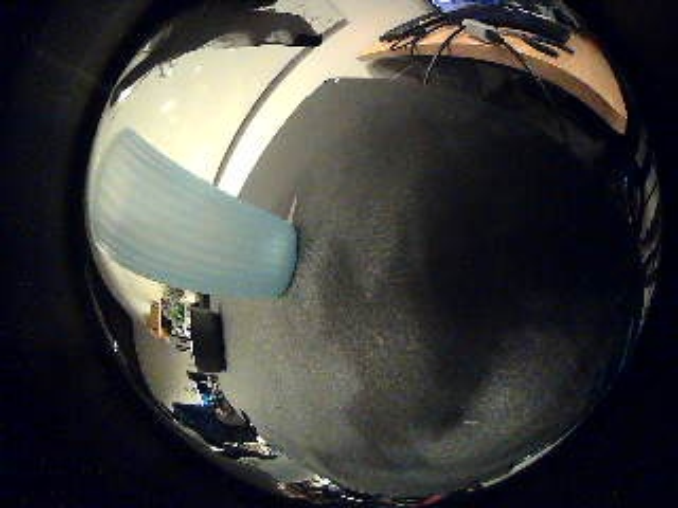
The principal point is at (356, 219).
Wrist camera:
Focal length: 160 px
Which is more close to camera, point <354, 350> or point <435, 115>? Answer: Point <354, 350>.
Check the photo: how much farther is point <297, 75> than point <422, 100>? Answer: 36.0 cm.
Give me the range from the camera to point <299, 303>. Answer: 9.8 cm.
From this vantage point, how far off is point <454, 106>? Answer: 7.8 cm.
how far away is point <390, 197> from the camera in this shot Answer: 8.4 cm.
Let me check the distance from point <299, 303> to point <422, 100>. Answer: 16.7 cm.
